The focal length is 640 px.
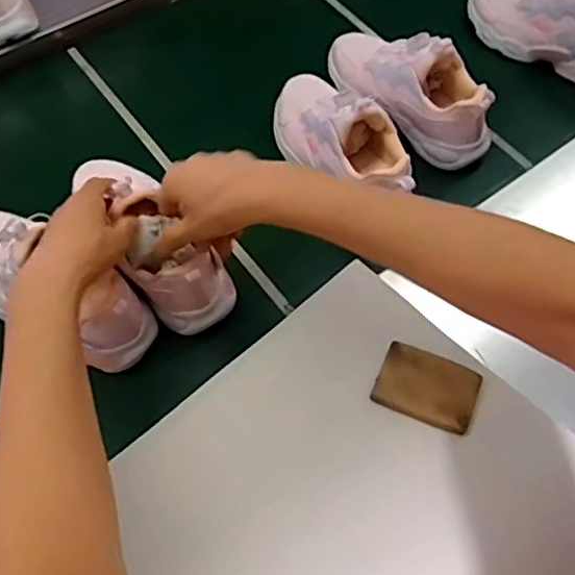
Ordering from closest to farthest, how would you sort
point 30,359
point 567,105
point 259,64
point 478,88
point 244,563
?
point 30,359 < point 244,563 < point 478,88 < point 567,105 < point 259,64

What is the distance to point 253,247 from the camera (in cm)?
64.4

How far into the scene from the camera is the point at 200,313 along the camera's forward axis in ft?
1.894

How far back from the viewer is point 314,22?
1.124 m

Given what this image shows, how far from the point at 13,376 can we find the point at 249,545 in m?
0.188

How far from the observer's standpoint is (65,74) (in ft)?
2.880

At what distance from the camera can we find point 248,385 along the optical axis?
1.574 ft

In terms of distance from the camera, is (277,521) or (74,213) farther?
(74,213)

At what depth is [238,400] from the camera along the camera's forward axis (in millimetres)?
475

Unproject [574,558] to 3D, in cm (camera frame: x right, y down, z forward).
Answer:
(19.4, 18.3, 42.8)

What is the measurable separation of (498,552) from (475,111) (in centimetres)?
40.4

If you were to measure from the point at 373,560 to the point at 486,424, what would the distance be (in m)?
0.124

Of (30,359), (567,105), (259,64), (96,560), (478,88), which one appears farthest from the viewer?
(259,64)

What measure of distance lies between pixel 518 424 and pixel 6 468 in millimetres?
332

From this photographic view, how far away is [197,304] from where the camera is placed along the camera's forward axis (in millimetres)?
560

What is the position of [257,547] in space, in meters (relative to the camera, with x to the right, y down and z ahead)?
(-0.019, 0.174, 0.436)

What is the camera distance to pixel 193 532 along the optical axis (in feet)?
1.432

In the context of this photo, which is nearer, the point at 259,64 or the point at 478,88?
the point at 478,88

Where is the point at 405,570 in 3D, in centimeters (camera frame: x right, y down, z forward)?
(8.0, 19.0, 43.3)

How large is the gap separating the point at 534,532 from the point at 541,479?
0.035 metres

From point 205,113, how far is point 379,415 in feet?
3.128

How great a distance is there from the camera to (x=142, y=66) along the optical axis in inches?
48.93
